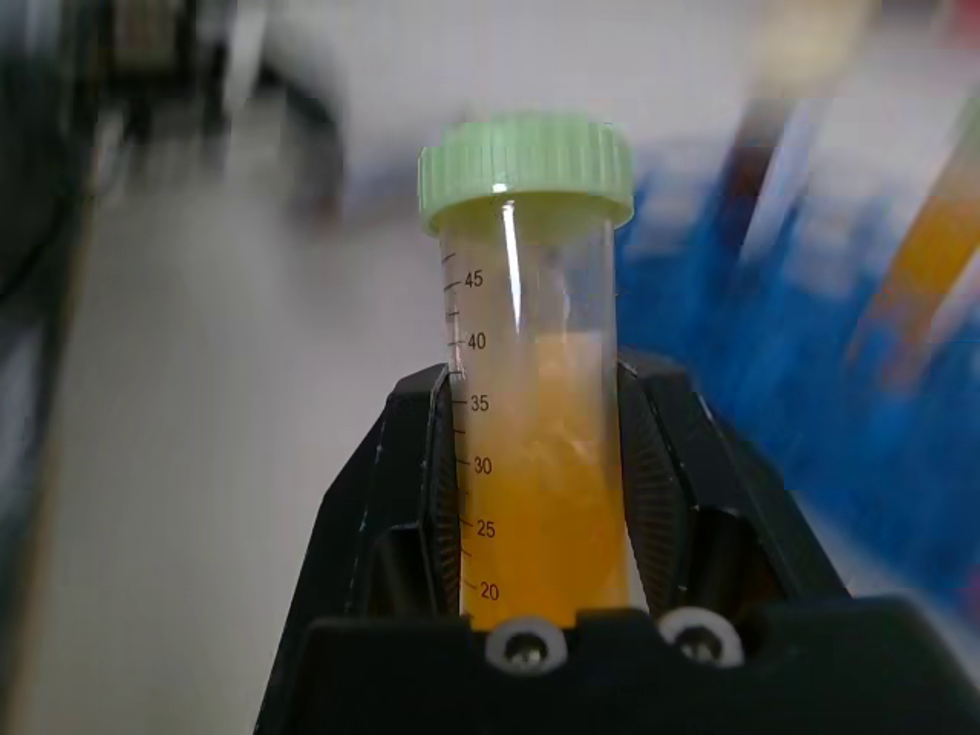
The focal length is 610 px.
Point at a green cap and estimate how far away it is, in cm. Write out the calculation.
Pixel: (512, 153)
Edge pixels: (419, 176), (632, 167)
Apparent size = √((632 - 419)² + (176 - 167)²) = 213 px
True size ≈ 3.3 cm
Depth = focal length · true size / apparent size = 610 · 3.3 / 213 = 9.5 cm
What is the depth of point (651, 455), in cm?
7.9
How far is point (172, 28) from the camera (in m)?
0.21
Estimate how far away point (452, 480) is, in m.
0.09
